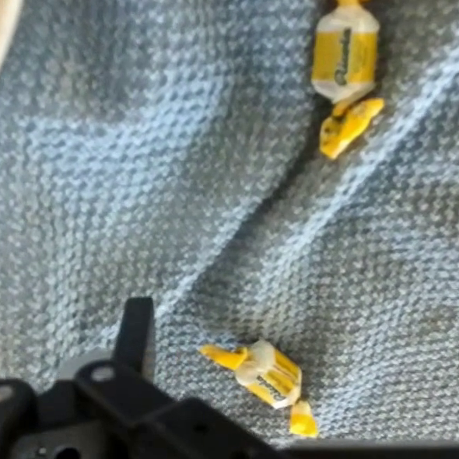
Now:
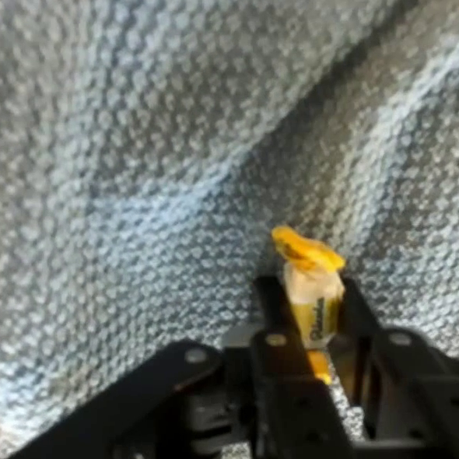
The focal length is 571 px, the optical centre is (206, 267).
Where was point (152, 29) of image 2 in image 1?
[109, 212]
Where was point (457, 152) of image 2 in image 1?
[358, 264]
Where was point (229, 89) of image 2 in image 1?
[171, 241]
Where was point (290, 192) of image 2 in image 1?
[228, 301]
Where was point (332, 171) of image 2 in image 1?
[254, 289]
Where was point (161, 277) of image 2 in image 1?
hidden
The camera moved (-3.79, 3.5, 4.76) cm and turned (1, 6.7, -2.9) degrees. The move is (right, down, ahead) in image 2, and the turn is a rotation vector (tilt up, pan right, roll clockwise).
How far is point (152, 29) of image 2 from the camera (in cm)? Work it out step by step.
Same point in image 1: (109, 212)
Lens distortion: small
Without the rotation = (109, 212) rotated by (-1, -6.7, 2.9) degrees = (42, 214)
Shift in y = 214 − 29 = 185 px
Pixels from centre = 214 − 267 = -53 px
Depth = (focal length × move down − pixels from centre × move ahead) / shift = (571 × 3.5 − (-53) × 4.76) / 185 = (1998.5 − (-252.28)) / 185 = 2250.78 / 185 = 12.2 cm
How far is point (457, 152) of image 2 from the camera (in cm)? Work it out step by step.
Same point in image 1: (358, 264)
Lens distortion: small
Without the rotation = (358, 264) rotated by (-1, -6.7, 2.9) degrees = (288, 280)
Shift in x = 288 − 457 = -169 px
Pixels from centre = 288 − 206 = 82 px
Depth = (focal length × move right − pixels from centre × move ahead) / shift = (571 × (-3.79) − 82 × 4.76) / (-169) = (-2164.09 − 390.32) / (-169) = -2554.41 / (-169) = 15.1 cm
